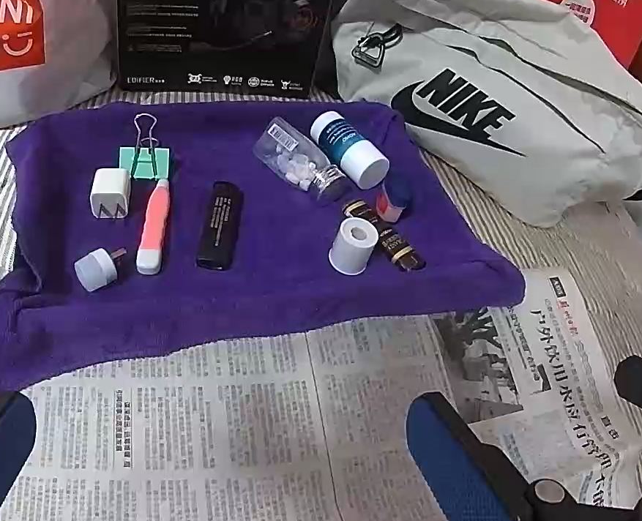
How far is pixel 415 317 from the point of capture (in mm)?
322

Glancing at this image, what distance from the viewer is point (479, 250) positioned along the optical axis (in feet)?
1.081

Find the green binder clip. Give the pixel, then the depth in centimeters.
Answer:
(145, 158), 32.9 centimeters

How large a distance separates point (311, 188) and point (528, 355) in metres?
0.219

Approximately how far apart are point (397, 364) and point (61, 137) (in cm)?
31.6

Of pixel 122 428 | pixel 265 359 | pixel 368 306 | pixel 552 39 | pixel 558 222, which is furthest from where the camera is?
pixel 558 222

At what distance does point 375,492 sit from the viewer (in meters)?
0.234

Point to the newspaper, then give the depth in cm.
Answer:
(200, 492), 20.9 cm

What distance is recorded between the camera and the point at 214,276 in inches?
11.61

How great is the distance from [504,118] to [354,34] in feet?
0.581

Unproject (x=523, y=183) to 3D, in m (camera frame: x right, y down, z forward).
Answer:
(0.204, -0.074, 0.409)

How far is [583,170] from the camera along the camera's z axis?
1.219 ft

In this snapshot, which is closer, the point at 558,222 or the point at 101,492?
the point at 101,492

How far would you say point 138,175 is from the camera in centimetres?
33.0

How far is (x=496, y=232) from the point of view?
1.367 feet

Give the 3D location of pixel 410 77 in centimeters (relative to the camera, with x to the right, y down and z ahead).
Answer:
(9.5, -17.9, 41.7)

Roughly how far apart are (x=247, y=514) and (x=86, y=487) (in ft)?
0.287

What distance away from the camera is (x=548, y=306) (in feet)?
1.177

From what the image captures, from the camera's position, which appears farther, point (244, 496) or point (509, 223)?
point (509, 223)

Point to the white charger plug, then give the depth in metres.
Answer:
(109, 191), 0.287 metres

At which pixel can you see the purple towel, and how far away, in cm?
(230, 302), 25.0 cm

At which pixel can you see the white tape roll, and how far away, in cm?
(351,243), 30.7 cm

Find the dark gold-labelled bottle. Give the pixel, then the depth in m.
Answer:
(394,246), 0.342 m
